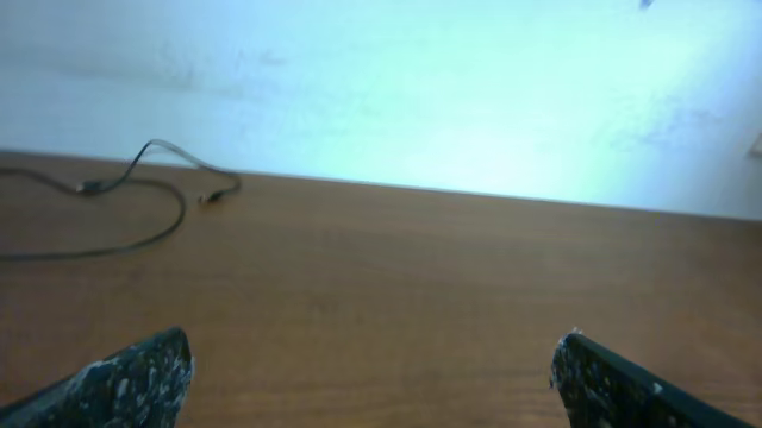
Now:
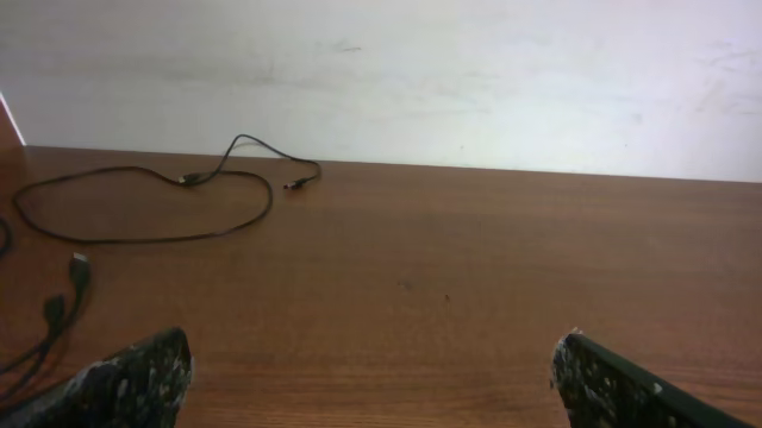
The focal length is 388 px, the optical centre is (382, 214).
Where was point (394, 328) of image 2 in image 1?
[304, 349]
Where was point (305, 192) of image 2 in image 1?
[221, 205]
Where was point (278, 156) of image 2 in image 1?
[192, 165]
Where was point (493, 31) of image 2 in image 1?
[413, 58]
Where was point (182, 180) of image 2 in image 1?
[80, 188]
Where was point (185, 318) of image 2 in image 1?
[72, 345]
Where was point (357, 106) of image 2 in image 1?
[279, 119]
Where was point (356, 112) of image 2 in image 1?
[278, 125]
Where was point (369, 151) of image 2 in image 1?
[291, 164]
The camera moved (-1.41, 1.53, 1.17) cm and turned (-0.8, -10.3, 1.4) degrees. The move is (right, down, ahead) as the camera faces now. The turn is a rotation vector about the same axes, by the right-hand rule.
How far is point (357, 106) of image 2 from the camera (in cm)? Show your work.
Same point in image 1: (279, 119)
Lens distortion: small
With the camera's turn undone = (279, 119) rotated by (0.8, 10.3, -1.4) degrees = (349, 118)
Parallax in y = 118 - 106 = 12 px
Pixels from centre = 118 - 214 = -96 px
Depth = (focal length * move down - pixels from centre * move ahead) / parallax = (388 * 1.53 - (-96) * 1.17) / 12 = (593.64 - (-112.32)) / 12 = 705.96 / 12 = 58.8 cm
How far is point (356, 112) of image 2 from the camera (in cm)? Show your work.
Same point in image 1: (278, 125)
Lens distortion: small
With the camera's turn undone = (278, 125) rotated by (0.8, 10.3, -1.4) degrees = (348, 124)
Parallax in y = 124 - 112 = 12 px
Pixels from centre = 124 - 214 = -90 px
Depth = (focal length * move down - pixels from centre * move ahead) / parallax = (388 * 1.53 - (-90) * 1.17) / 12 = (593.64 - (-105.3)) / 12 = 698.94 / 12 = 58.2 cm
